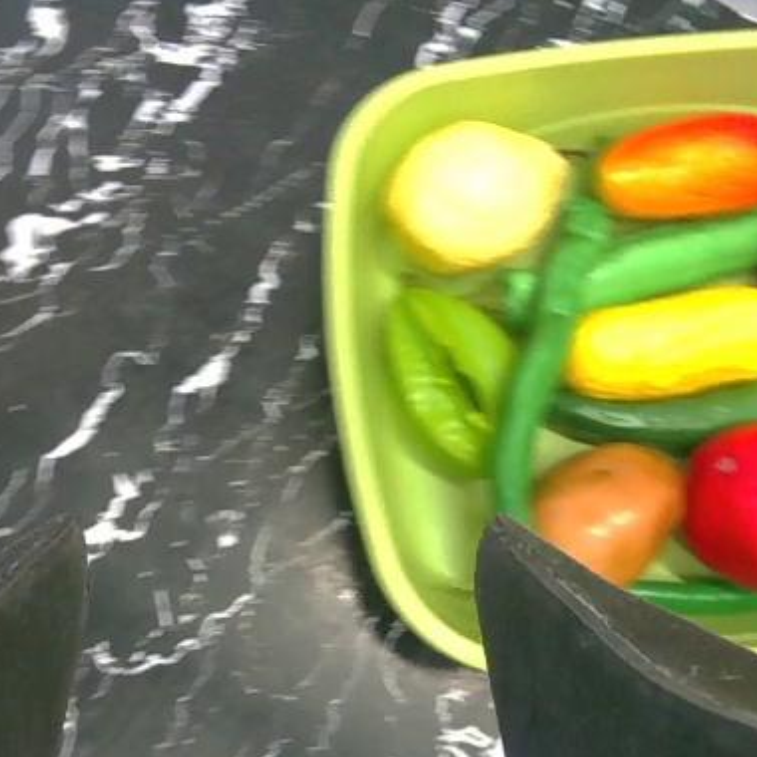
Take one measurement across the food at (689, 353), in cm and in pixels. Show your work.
True size ≈ 4.8 cm
Edges: (677, 293), (698, 393)
Apparent size = √((698 − 677)² + (393 − 293)²) = 102 px
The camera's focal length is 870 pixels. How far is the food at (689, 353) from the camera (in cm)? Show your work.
Depth = focal length × true size ÷ apparent size = 870 × 4.8 ÷ 102 = 40.9 cm
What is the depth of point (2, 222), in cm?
47.1
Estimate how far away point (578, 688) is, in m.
0.096
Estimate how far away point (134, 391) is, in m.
0.445
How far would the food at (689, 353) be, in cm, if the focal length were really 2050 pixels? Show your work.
Depth = focal length × true size ÷ apparent size = 2050 × 4.8 ÷ 102 = 96.5 cm
